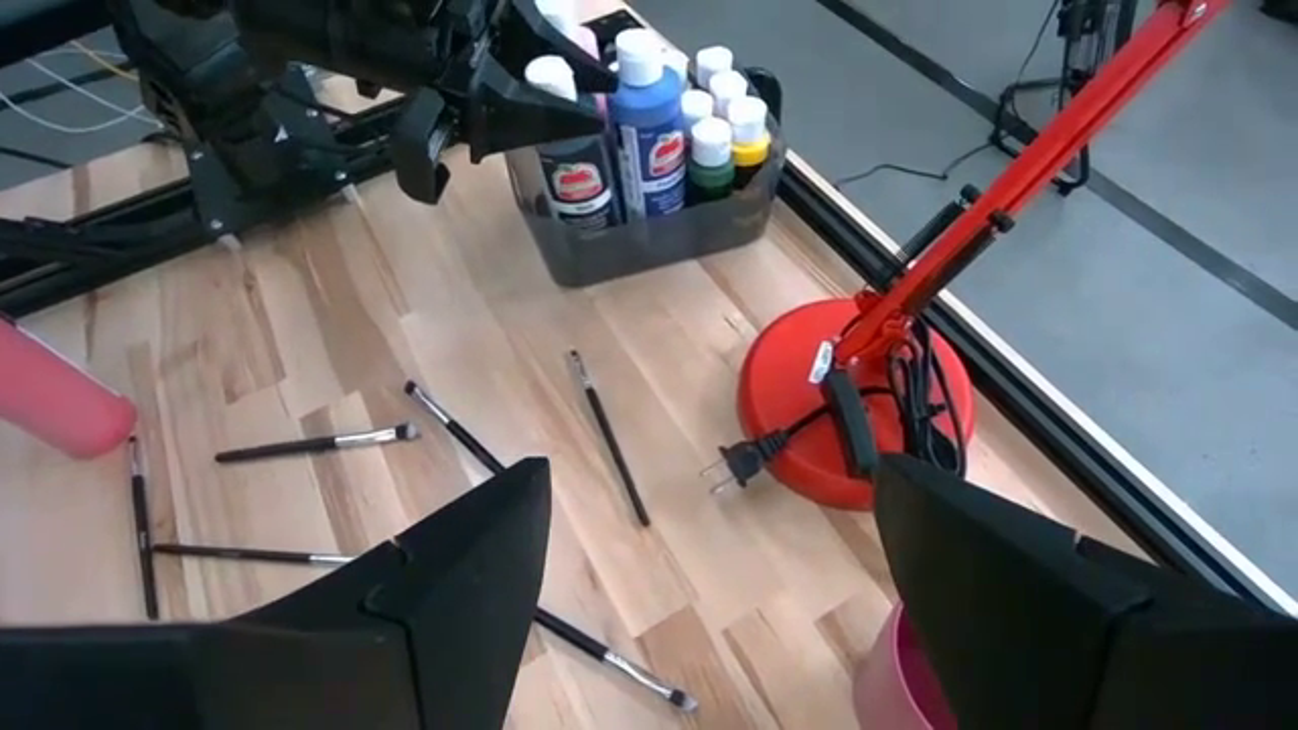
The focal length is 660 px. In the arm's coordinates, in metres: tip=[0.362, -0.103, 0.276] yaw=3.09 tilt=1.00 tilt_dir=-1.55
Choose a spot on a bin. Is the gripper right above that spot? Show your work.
Bin: pixel (650, 238)
Going straight down, the gripper lands at: (745, 727)
Error right in the image ≈ -0.047 m
Error up in the image ≈ 0.314 m
Image right, in the arm's axes = (cos(yaw), sin(yaw)) = (cos(3.09), sin(3.09)) = (-0.999, 0.052)
Image up, in the arm's axes = (-sin(yaw), cos(yaw)) = (-0.052, -0.999)
Move = error right × image right + error up × image up = -0.047 × (-0.999, 0.052) + 0.314 × (-0.052, -0.999) = (0.031, -0.316) m
New position = tip + move = (0.362, -0.103) + (0.031, -0.316) = (0.393, -0.419) m
Length of the move = √(0.031² + (-0.316)²) = 0.318 m
Lined up (within 0.02 m)? 0.318 ≥ 0.02, so no
